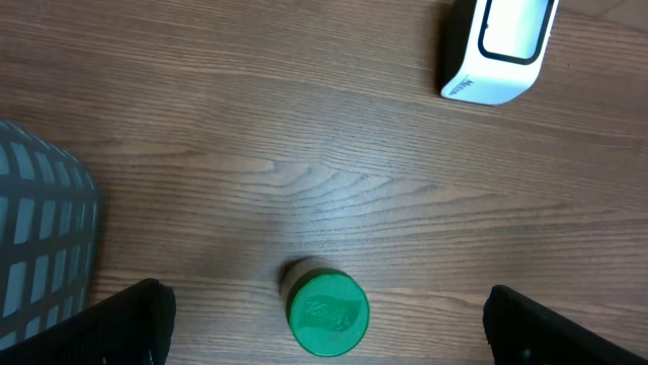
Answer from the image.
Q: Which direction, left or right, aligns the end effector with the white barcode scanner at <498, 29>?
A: Right.
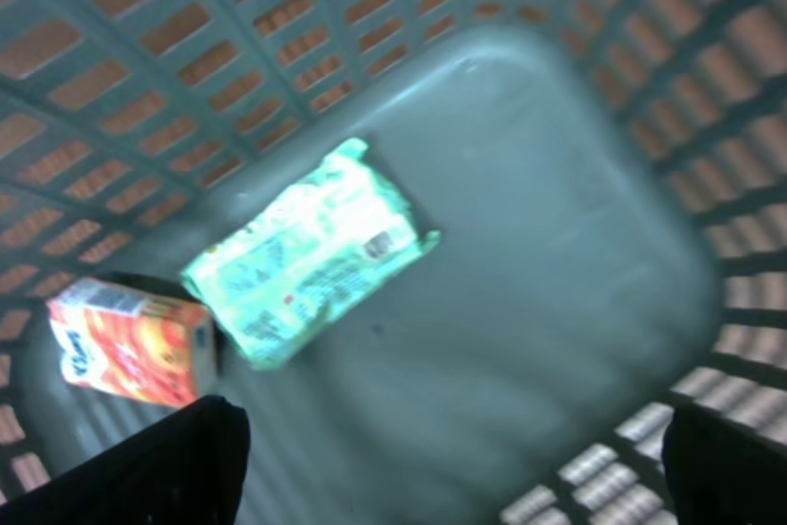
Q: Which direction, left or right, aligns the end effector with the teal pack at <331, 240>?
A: Left.
